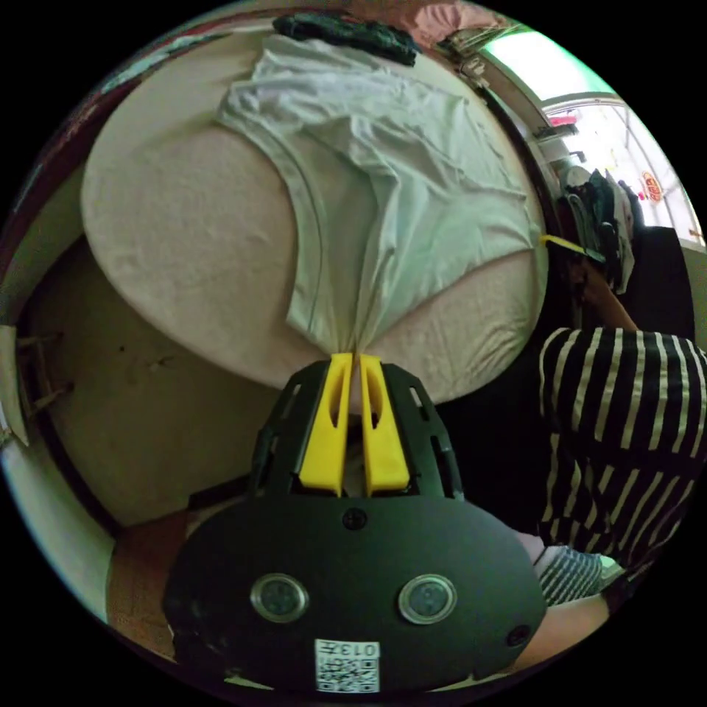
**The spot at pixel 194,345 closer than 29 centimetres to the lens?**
yes

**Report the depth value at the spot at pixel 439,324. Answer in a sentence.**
It's 22 centimetres away.

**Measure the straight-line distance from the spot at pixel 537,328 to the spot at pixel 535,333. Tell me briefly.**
Roughly 2 centimetres.

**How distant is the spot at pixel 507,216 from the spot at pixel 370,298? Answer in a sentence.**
I'd say 37 centimetres.

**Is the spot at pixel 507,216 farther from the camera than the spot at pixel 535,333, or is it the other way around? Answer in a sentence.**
The spot at pixel 535,333 is the more distant one.

